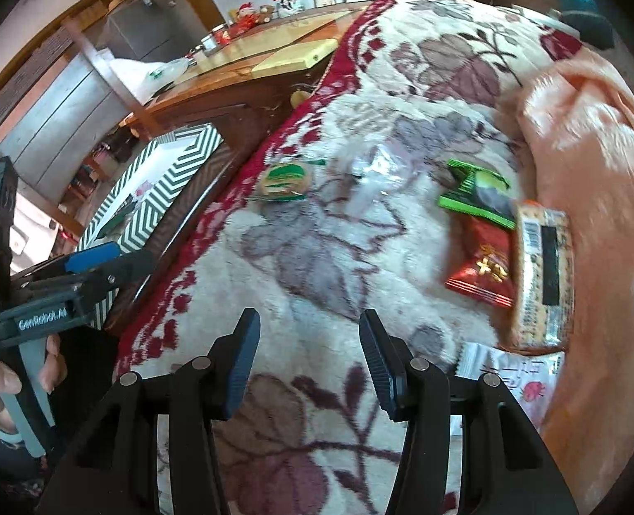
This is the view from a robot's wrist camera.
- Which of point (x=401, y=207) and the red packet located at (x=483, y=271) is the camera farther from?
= point (x=401, y=207)
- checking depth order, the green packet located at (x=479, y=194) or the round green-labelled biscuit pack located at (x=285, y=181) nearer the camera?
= green packet
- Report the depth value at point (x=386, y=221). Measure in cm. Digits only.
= 19.5
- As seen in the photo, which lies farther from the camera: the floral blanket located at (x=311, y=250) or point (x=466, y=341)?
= floral blanket located at (x=311, y=250)
